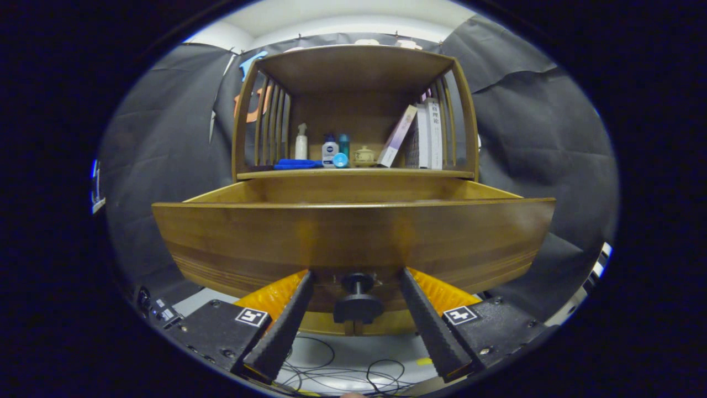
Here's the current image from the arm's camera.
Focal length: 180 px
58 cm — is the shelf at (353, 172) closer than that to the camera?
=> yes
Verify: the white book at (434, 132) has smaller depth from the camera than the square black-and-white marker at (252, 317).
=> no
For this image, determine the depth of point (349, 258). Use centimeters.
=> roughly 13.9 cm
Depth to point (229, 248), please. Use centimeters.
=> roughly 13.4 cm
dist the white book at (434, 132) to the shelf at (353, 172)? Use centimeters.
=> roughly 33.7 cm
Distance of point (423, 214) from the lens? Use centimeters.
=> roughly 12.9 cm
